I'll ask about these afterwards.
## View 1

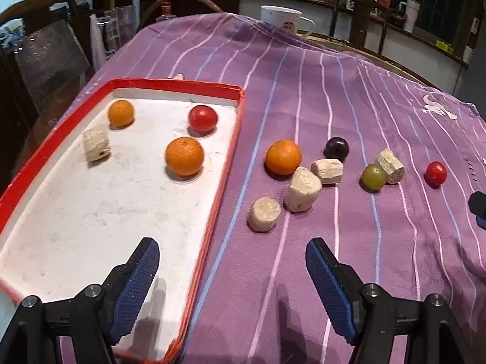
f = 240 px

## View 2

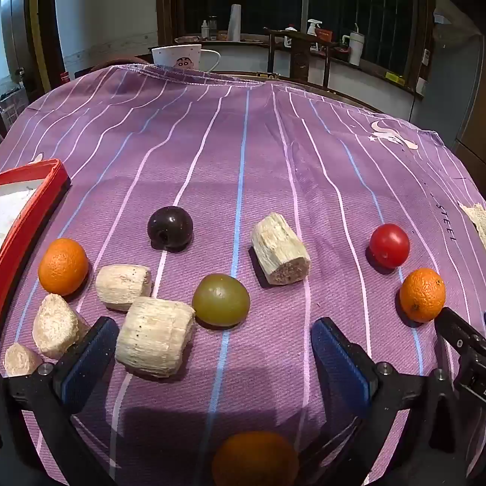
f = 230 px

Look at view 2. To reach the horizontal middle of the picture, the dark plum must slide right.
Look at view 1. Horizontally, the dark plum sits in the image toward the right.
